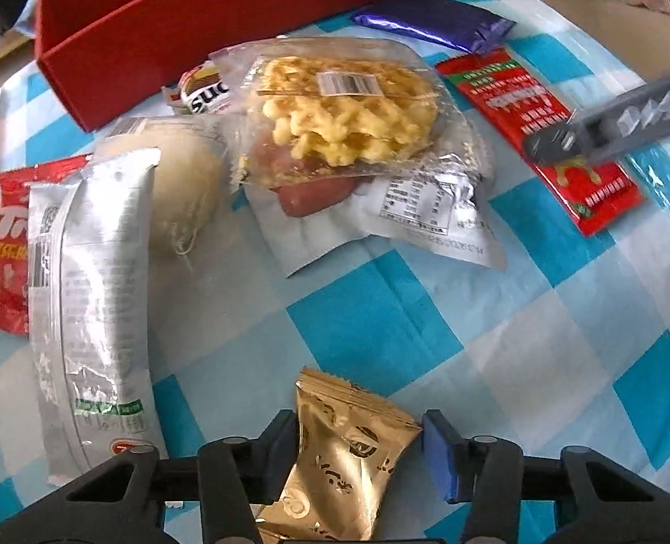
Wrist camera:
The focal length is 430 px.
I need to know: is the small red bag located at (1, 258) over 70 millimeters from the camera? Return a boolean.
true
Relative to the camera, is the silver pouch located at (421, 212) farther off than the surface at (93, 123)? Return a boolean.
false
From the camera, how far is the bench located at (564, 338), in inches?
6.5 inches
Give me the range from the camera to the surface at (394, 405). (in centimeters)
14.2 centimeters
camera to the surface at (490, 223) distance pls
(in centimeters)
18.9 centimeters
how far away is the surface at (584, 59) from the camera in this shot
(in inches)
10.3 inches
